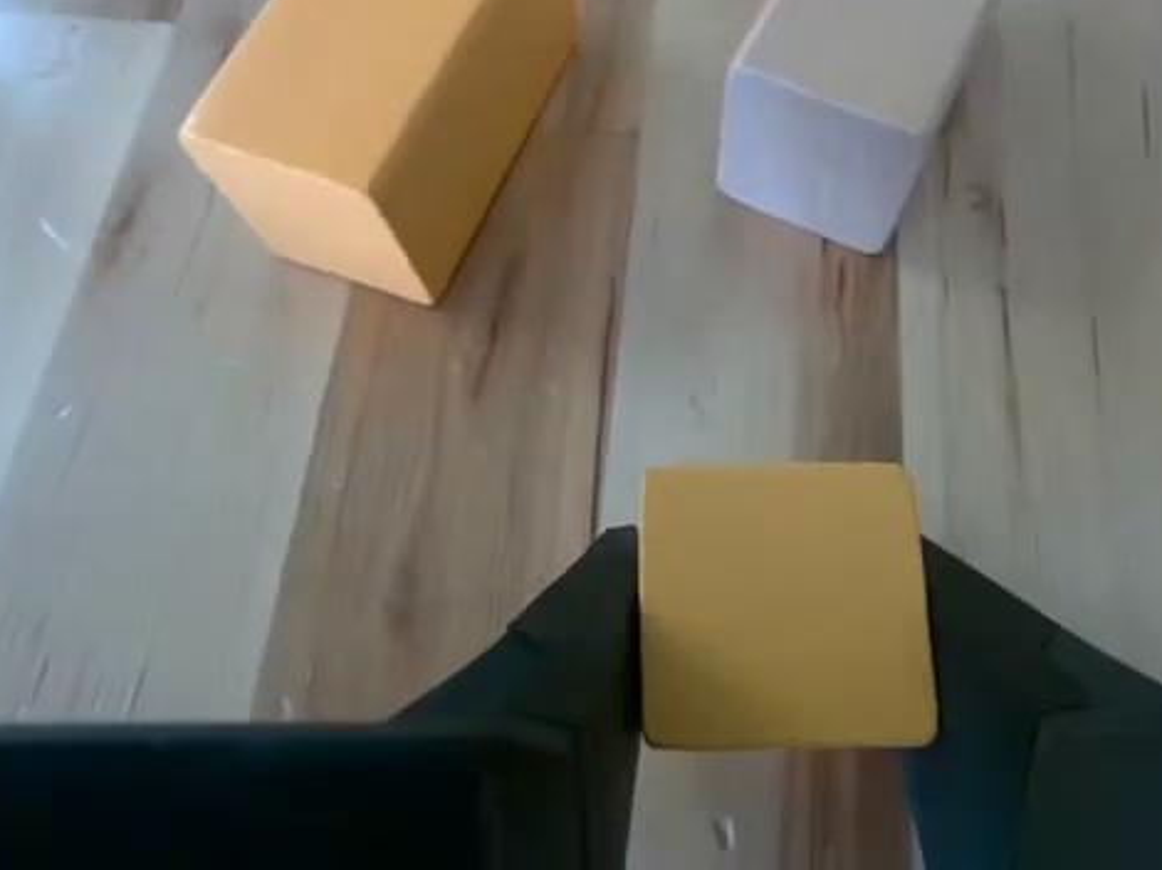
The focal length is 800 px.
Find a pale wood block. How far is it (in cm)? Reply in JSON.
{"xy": [846, 92], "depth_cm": 10.7}
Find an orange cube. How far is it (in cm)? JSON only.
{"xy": [784, 606], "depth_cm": 8.3}
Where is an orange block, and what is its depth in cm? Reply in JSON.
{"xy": [381, 109], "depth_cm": 10.5}
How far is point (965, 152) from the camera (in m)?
0.140
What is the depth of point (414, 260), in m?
0.115
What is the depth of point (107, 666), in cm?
10.8
